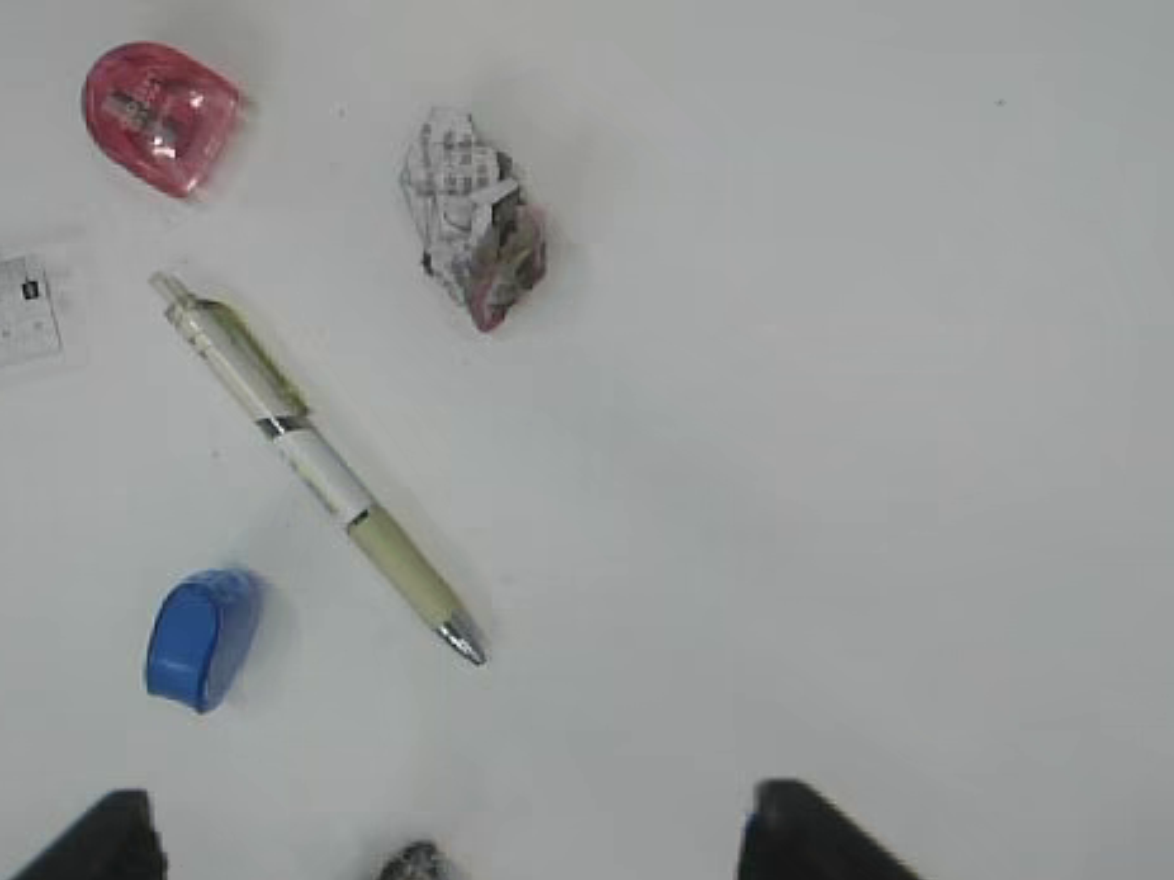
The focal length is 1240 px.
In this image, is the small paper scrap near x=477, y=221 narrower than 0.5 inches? No.
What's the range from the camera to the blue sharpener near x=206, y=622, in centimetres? 33.8 centimetres.
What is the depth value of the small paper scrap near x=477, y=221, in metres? 0.353 metres.
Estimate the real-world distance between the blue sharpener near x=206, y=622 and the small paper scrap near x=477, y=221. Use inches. 5.3 inches.
